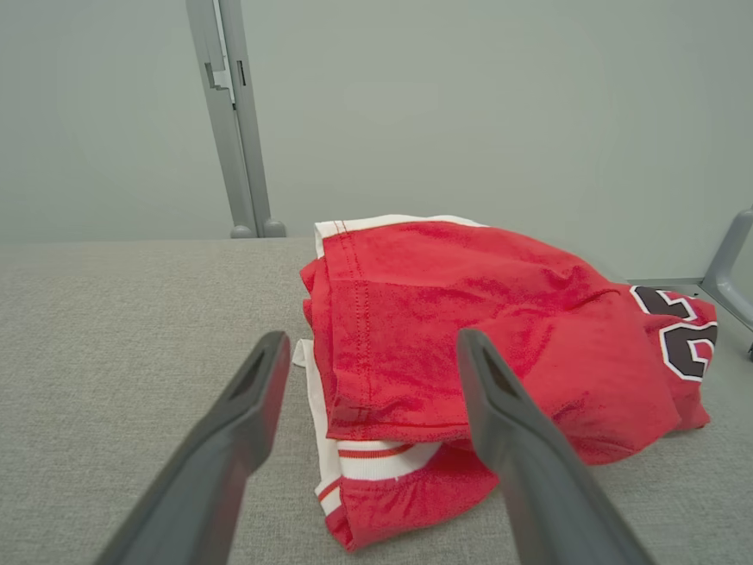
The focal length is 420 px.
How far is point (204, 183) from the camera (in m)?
0.708
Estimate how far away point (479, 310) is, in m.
0.212
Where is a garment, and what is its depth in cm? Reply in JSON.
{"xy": [605, 343], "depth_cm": 19.9}
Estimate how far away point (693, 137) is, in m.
0.683
